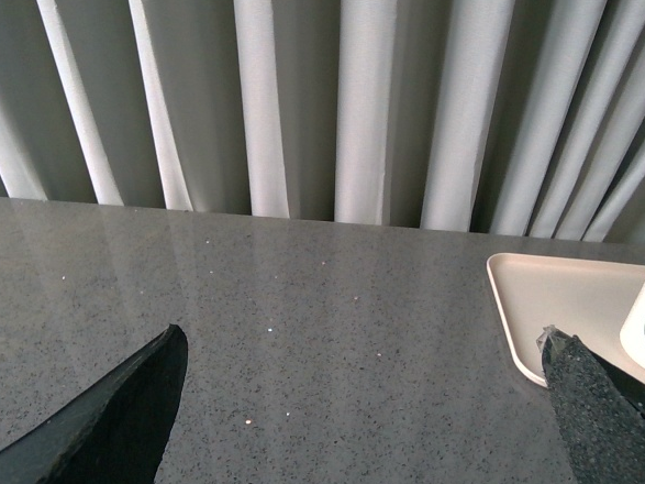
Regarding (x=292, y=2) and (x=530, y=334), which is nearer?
(x=530, y=334)

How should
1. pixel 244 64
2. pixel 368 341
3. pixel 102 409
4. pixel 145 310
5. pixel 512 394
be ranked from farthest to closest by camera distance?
pixel 244 64 > pixel 145 310 > pixel 368 341 > pixel 512 394 > pixel 102 409

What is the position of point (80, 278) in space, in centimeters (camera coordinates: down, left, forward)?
(4.6, 29.9, 53.7)

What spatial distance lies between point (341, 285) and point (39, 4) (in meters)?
0.506

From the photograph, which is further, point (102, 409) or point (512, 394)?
point (512, 394)

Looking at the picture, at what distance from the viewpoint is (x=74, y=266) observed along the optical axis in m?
0.559

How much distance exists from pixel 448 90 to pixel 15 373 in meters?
0.569

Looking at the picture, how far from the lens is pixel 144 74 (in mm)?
569

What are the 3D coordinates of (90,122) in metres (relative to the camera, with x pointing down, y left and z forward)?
(-0.170, 0.330, 0.622)

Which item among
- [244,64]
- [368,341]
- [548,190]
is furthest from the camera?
[548,190]

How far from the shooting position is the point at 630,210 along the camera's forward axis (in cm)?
61.5

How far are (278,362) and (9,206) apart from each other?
0.572 m

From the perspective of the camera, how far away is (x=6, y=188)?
0.728 meters

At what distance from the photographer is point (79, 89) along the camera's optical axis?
0.593 m

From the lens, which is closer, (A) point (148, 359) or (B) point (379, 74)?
(A) point (148, 359)

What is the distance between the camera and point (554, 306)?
0.501 meters

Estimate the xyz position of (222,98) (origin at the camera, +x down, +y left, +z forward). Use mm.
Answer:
(-205, 143, 629)

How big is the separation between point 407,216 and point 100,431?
64.8 centimetres

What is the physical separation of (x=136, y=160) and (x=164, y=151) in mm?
87

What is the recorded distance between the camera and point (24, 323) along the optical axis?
1.523 feet

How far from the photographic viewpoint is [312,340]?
44.6cm

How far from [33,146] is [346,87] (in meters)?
0.504

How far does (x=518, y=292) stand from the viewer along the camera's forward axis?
0.523m
